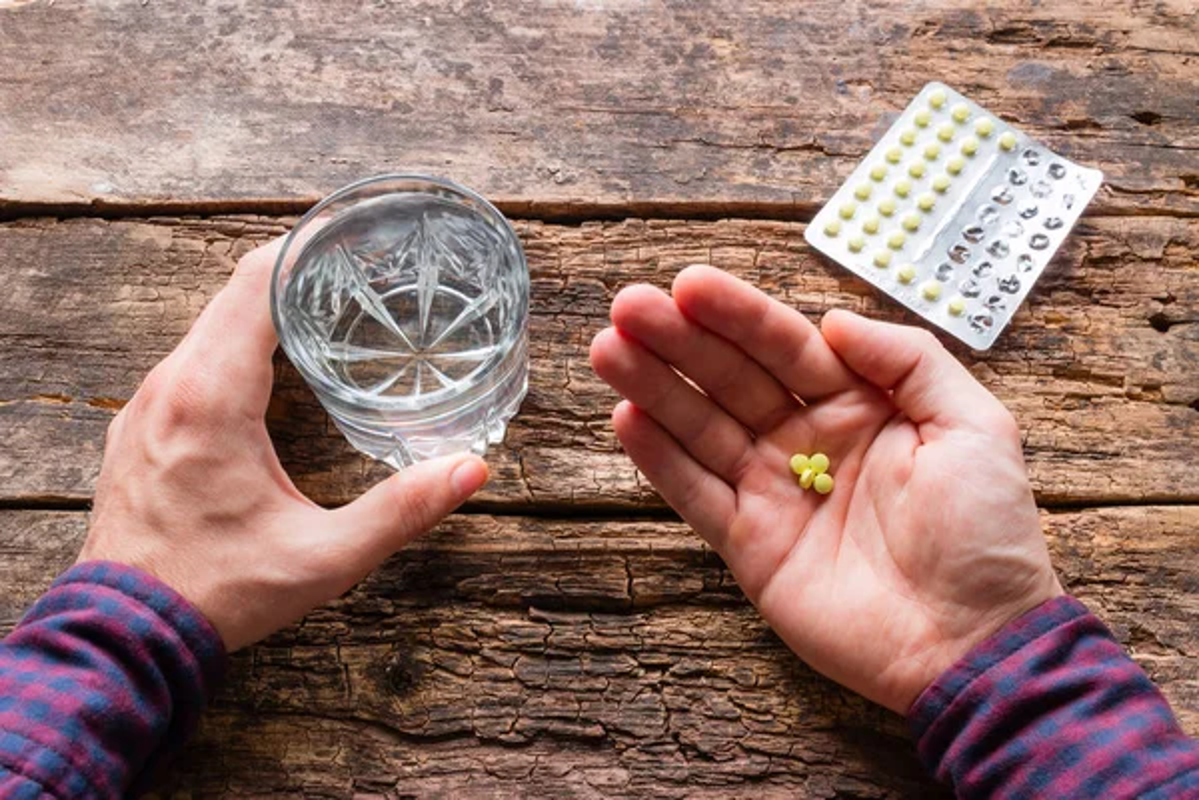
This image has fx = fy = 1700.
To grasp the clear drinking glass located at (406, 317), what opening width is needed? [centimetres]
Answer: I'd put it at 8.4 centimetres.
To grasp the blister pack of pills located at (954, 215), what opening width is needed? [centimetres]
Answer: I'd put it at 9.5 centimetres.
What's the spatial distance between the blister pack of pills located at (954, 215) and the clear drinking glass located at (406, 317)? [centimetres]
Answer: Looks like 19.6 centimetres.
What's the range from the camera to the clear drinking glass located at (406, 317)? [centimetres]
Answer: Somewhere near 57.4 centimetres.
